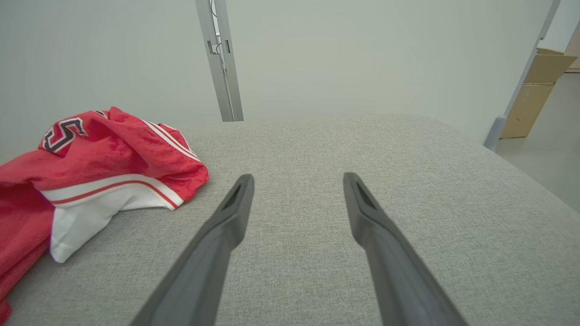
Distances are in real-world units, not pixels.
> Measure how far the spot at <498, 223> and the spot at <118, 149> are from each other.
407 millimetres
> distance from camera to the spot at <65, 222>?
195 millimetres
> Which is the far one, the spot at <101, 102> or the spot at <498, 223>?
the spot at <101, 102>
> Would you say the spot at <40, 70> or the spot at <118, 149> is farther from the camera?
the spot at <40, 70>
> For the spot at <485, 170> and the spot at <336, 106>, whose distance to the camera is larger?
the spot at <336, 106>
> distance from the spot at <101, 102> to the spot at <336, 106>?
809 millimetres
